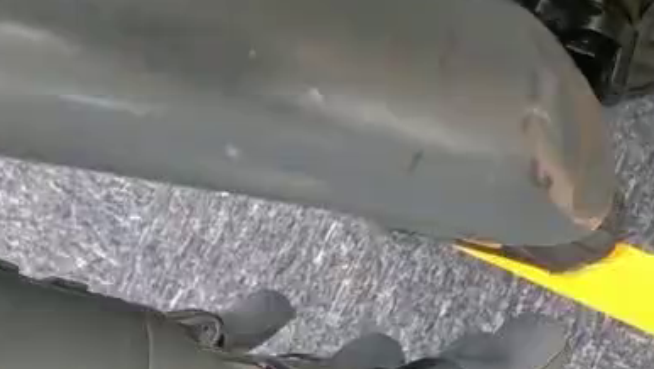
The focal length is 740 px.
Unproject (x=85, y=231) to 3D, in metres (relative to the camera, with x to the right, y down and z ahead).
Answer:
(-0.289, 0.055, 0.903)

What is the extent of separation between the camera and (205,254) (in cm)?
82.7

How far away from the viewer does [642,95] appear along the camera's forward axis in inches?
26.68

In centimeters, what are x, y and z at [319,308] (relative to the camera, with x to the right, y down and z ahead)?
(-0.7, 12.6, 75.3)

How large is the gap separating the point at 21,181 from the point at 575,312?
0.711 m

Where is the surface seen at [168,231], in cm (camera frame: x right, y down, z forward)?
(-18.0, 5.3, 85.4)

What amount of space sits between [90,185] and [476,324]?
0.512 m

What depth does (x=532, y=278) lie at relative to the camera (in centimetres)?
67.3

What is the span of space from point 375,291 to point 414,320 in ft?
0.166

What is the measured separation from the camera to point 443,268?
71.4 centimetres

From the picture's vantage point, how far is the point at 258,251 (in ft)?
2.634

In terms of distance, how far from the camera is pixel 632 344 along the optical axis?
2.028 ft

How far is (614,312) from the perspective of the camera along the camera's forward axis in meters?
0.629

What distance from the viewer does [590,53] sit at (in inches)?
10.40

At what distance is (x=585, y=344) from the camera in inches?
25.01

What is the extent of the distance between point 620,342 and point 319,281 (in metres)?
0.298
